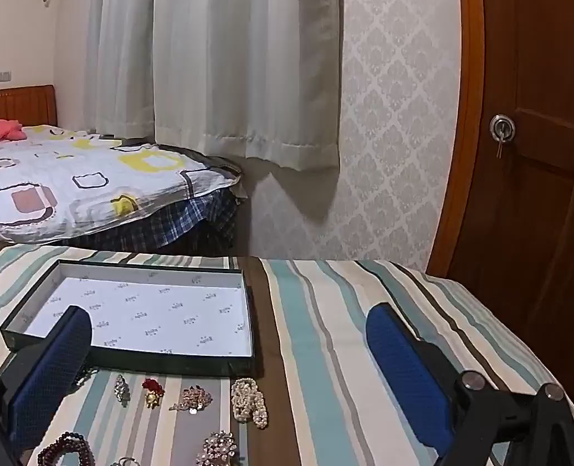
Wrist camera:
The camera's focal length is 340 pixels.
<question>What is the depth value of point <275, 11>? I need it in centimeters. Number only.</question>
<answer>85.6</answer>
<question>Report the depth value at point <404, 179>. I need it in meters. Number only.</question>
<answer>0.922</answer>
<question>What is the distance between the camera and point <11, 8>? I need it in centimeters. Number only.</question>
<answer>158.9</answer>
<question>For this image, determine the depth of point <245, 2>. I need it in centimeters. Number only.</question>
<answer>96.0</answer>
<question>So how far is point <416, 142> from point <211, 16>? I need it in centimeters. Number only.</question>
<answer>78.0</answer>
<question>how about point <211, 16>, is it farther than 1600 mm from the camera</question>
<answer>Nope.</answer>
